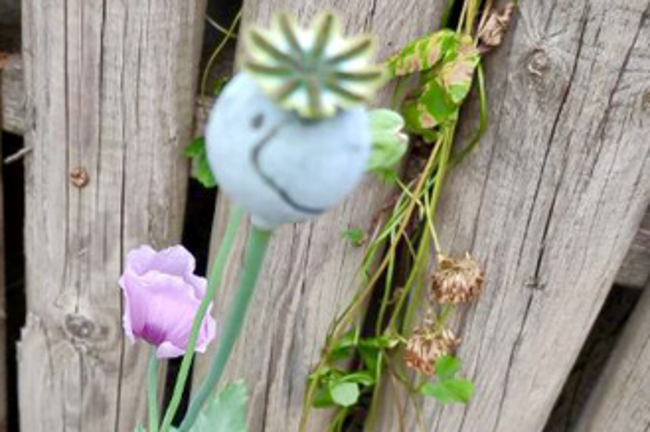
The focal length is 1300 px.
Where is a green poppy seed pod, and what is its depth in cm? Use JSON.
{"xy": [283, 154], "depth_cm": 33.3}
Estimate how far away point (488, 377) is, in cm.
63.9
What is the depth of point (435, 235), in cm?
59.3
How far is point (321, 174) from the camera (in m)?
0.336
